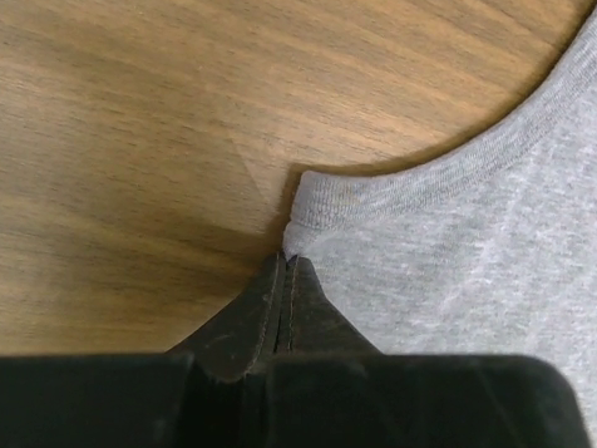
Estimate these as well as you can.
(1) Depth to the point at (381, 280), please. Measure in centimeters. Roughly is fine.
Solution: The point at (381, 280) sits about 16 centimeters away.
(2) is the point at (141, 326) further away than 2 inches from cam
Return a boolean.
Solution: True
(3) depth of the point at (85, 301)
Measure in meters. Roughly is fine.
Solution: 0.14 meters, roughly.
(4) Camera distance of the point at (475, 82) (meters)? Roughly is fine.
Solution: Somewhere near 0.16 meters.
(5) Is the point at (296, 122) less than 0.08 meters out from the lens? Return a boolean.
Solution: False
